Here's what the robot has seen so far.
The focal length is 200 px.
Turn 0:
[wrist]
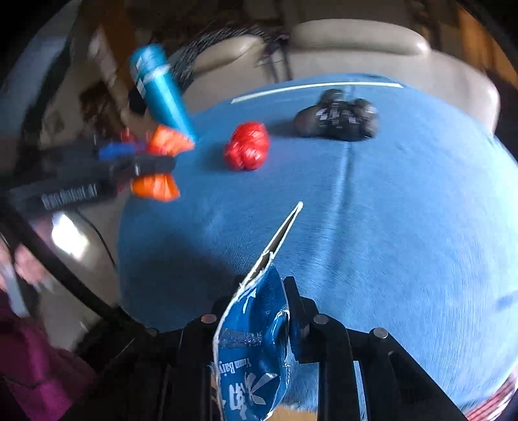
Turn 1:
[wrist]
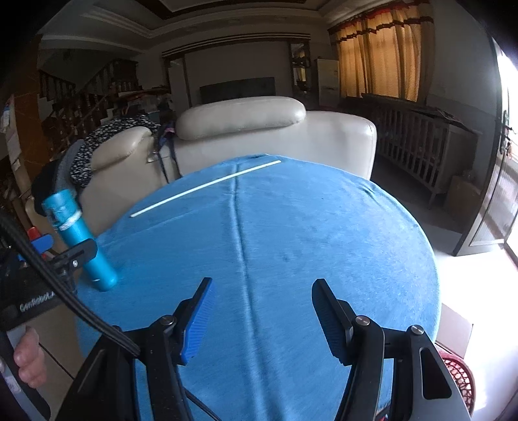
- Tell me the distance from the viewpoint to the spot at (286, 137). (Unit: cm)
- 73 centimeters.
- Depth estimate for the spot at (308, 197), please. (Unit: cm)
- 54 centimeters.
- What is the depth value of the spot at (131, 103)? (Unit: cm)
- 209 centimeters.
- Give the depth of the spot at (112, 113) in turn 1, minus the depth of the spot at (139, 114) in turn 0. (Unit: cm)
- 115 centimeters.
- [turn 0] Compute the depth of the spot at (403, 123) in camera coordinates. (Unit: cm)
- 21 centimeters.
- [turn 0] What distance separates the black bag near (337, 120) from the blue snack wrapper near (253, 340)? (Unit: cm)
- 24 centimeters.
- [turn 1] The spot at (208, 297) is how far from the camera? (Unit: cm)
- 11 centimeters.
